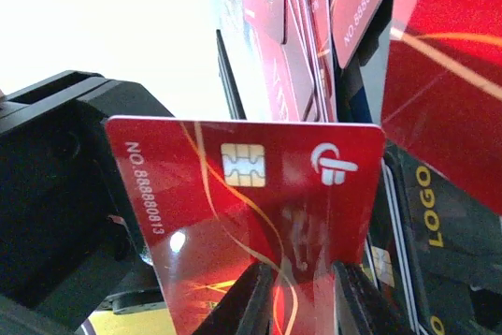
Which vertical adjustment, up or down in the camera picture, aims the jaws straight at the red credit card near <227, 195>?
A) up B) down

A) up

depth of the red credit card near <227, 195>
A) 0.08 meters B) 0.11 meters

A) 0.08 meters

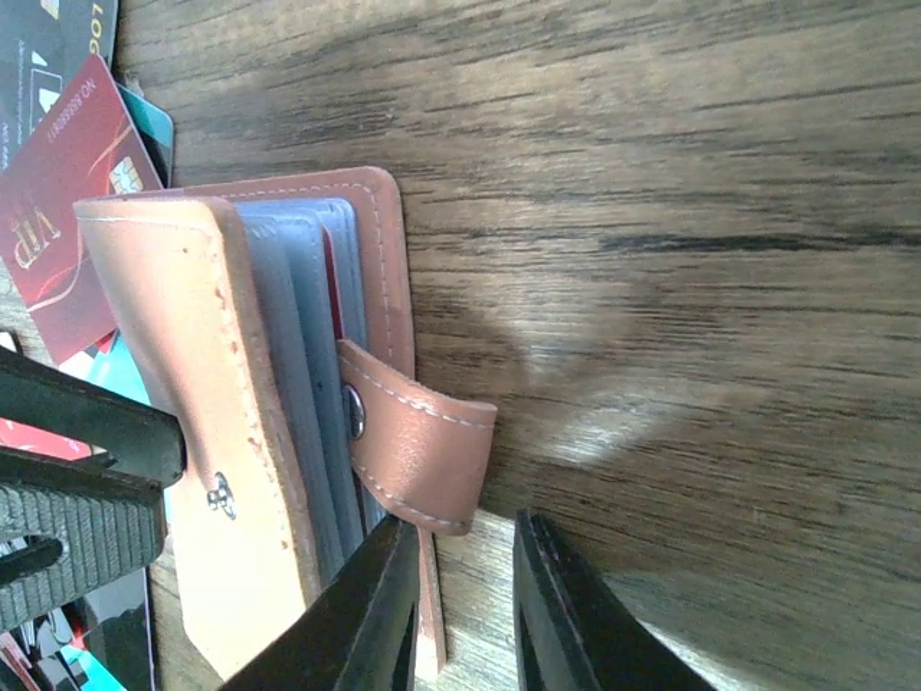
Which vertical adjustment, up or down in the camera picture, aims the jaws straight at the red VIP card near <84, 151>?
A) down B) up

B) up

depth of the red VIP card near <84, 151>
A) 0.14 meters B) 0.59 meters C) 1.22 meters D) 0.28 meters

A) 0.14 meters

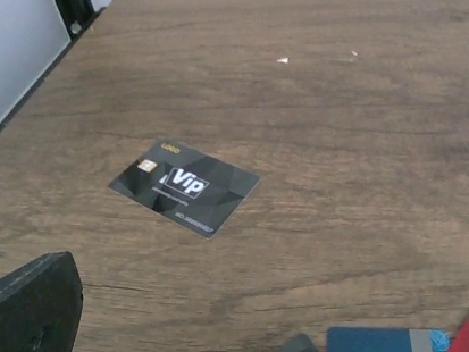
depth of the black VIP card near <195, 190>
A) 0.18 meters B) 0.28 meters

B) 0.28 meters

